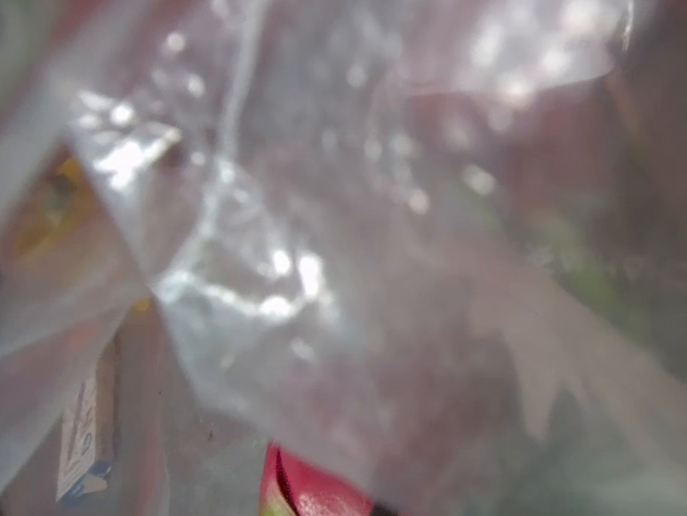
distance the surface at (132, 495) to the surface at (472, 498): 326 millimetres
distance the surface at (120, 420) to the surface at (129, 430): 26 millimetres
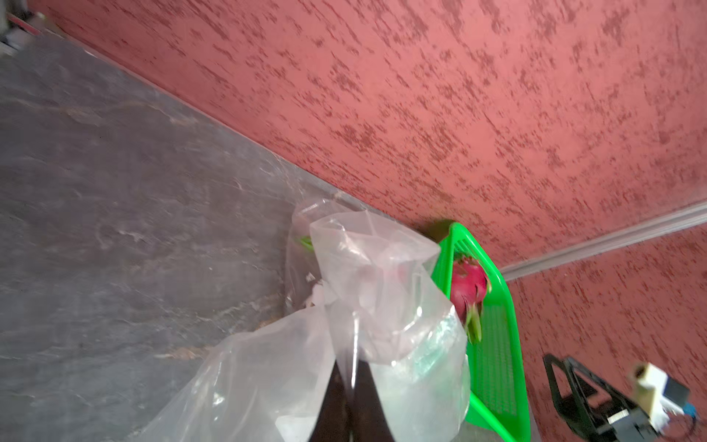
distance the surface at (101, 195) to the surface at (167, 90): 201 millimetres
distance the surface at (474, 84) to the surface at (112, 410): 524 millimetres
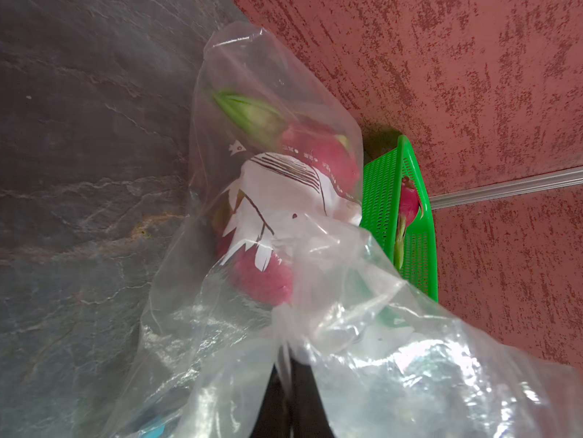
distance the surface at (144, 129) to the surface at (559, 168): 939 millimetres
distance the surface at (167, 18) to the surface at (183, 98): 69 millimetres
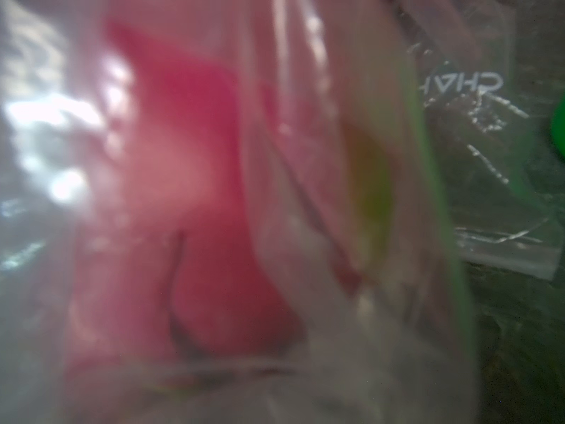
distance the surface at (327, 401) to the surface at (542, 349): 106 millimetres
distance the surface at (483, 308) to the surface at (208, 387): 147 millimetres
